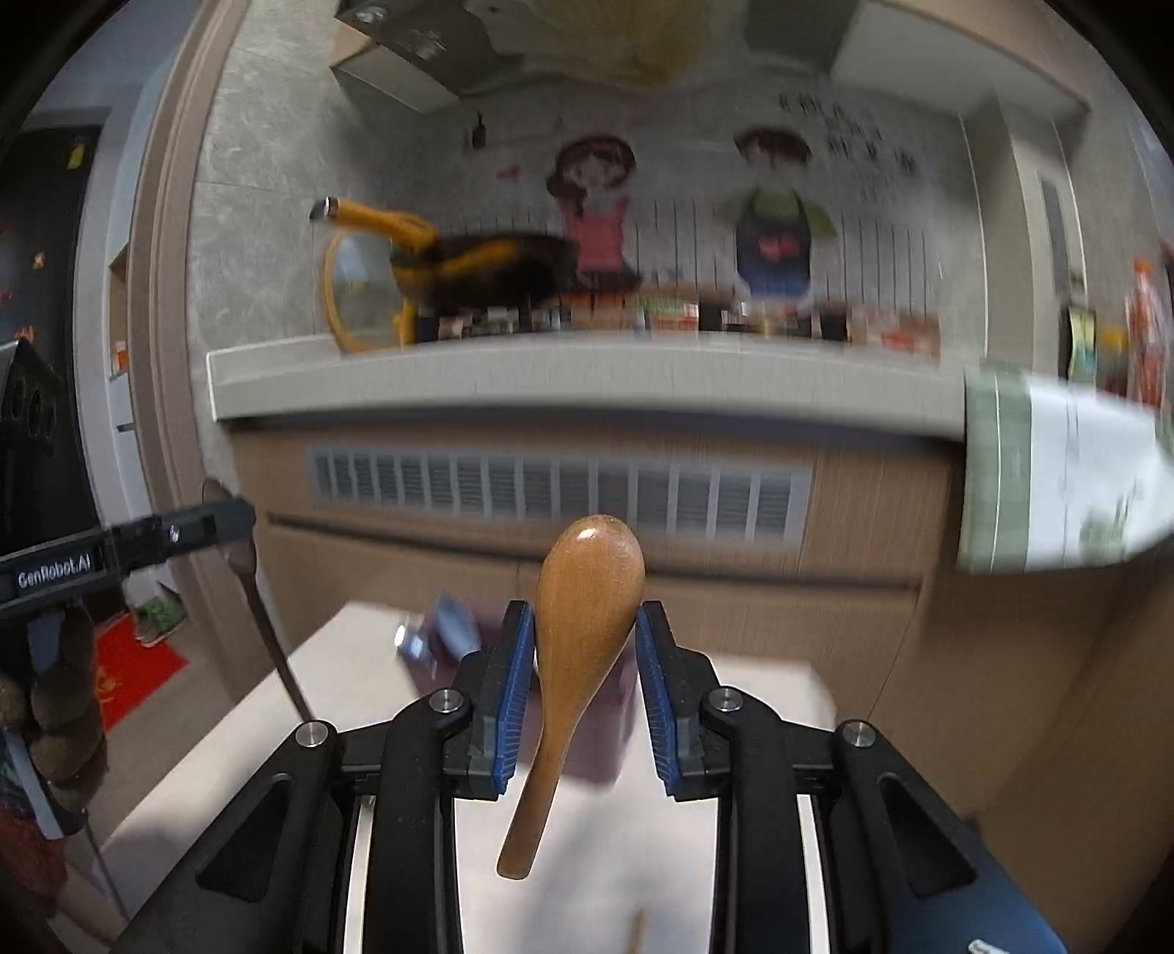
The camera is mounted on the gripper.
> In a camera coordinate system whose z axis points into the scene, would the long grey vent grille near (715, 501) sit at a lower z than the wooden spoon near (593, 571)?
no
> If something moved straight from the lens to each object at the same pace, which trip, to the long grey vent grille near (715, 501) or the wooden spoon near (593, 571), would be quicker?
the wooden spoon
